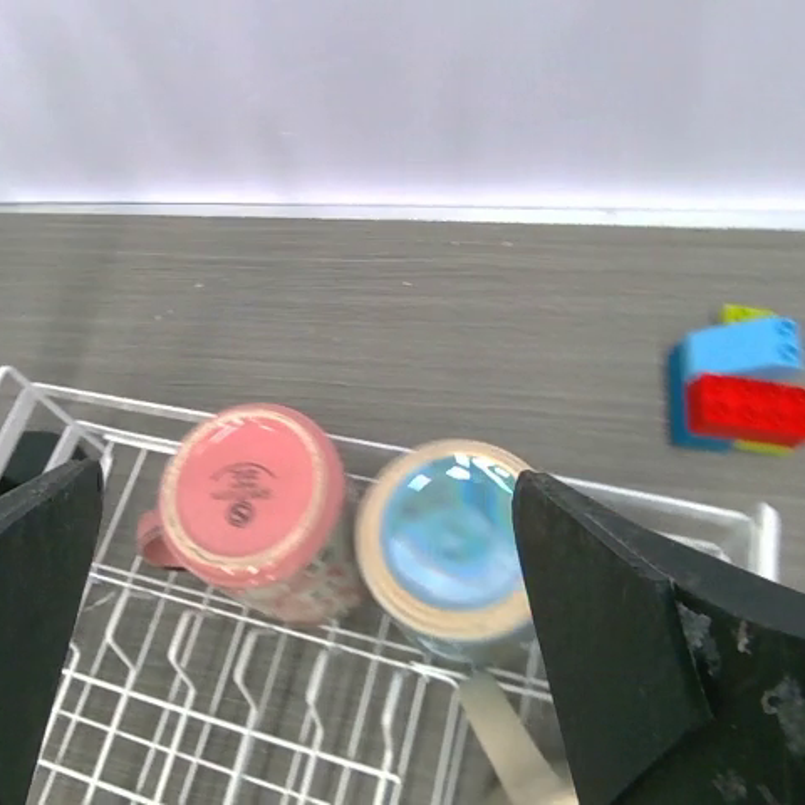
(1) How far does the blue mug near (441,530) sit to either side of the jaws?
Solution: right by 5.4 cm
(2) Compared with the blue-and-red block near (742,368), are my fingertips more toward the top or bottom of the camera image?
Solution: bottom
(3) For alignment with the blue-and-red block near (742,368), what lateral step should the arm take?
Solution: right by 24.7 cm
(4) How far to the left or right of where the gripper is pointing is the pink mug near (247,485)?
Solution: left by 2.8 cm
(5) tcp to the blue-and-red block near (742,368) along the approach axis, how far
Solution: 19.7 cm
